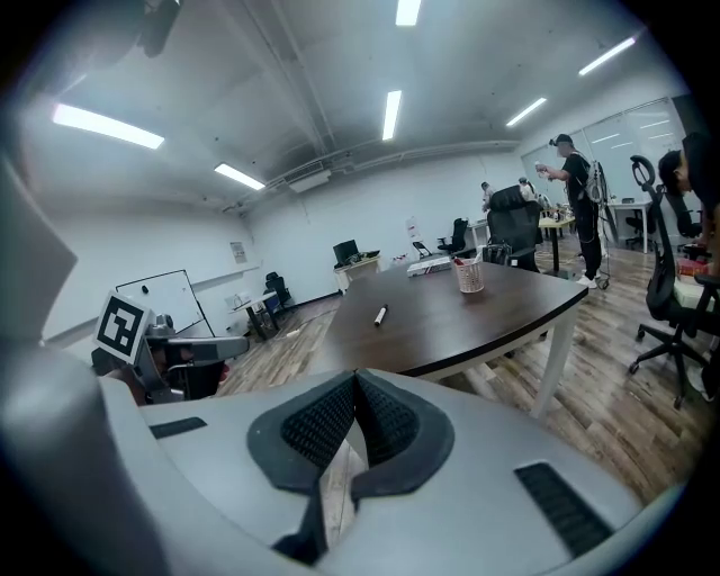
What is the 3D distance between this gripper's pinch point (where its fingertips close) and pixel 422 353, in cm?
29.2

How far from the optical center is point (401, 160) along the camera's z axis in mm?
3646

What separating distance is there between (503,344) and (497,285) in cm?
30.0

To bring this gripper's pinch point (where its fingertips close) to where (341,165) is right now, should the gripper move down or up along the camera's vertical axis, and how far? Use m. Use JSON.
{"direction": "up", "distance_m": 2.724}

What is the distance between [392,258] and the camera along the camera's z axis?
415.5 centimetres

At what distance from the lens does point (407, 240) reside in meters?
4.043

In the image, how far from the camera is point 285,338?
2.705 metres

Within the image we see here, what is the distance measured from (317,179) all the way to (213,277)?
3.117 metres

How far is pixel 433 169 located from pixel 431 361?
193.35 inches

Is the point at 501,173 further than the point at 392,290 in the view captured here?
Yes

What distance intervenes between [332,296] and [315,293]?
47.0 centimetres

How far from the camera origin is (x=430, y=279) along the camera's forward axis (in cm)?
80.9

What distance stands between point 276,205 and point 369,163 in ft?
8.659

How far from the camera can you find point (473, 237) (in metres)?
3.718

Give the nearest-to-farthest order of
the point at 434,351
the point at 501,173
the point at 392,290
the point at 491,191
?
the point at 434,351
the point at 392,290
the point at 491,191
the point at 501,173

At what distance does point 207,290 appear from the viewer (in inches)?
102.72

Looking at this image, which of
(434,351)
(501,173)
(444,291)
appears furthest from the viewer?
(501,173)

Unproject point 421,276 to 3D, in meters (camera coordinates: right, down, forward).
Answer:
(0.352, -0.052, 0.922)

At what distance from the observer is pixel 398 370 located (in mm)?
316

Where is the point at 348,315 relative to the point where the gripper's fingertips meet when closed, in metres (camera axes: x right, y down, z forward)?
(-0.038, 0.074, 0.596)

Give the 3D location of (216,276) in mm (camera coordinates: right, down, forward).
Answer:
(-2918, -187, 2876)

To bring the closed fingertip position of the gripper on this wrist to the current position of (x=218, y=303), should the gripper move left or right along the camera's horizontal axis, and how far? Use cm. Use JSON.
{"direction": "left", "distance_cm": 280.0}

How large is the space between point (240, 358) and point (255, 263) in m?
2.767

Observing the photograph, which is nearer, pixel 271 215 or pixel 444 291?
pixel 444 291

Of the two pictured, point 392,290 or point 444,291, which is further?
point 392,290

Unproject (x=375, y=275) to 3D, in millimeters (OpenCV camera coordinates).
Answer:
(134, -84, 1381)

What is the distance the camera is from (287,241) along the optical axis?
13.916ft
